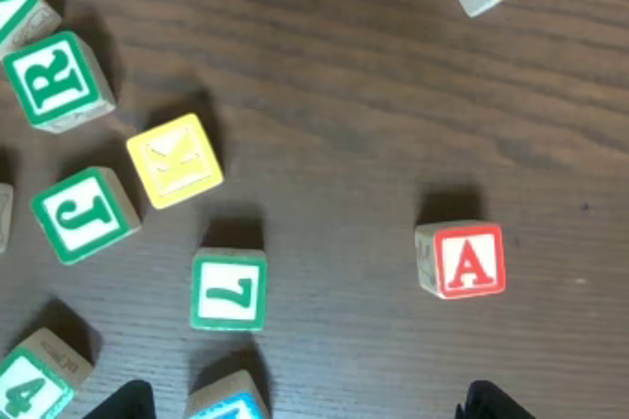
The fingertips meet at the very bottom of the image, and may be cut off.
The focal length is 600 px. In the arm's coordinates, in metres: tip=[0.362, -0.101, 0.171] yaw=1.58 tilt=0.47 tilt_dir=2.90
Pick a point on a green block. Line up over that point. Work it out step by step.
Green block: pixel (231, 270)
Going straight down, the gripper lands at: (254, 286)
Gap right in the picture ≈ -0.009 m
Gap up in the picture ≈ 0.006 m
Picture right, in the arm's axes = (cos(yaw), sin(yaw)) = (cos(1.58), sin(1.58)) = (-0.009, 1.000)
Picture up, in the arm's axes = (-sin(yaw), cos(yaw)) = (-1.000, -0.009)
Move = gap right × picture right + gap up × picture up = -0.009 × (-0.009, 1.000) + 0.006 × (-1.000, -0.009) = (-0.006, -0.009) m
Target = tip + move = (0.362, -0.101) + (-0.006, -0.009) = (0.356, -0.110) m
Length of the move = √((-0.006)² + (-0.009)²) = 0.011 m
Already lined up (within 0.02 m)? 0.011 < 0.02, so yes
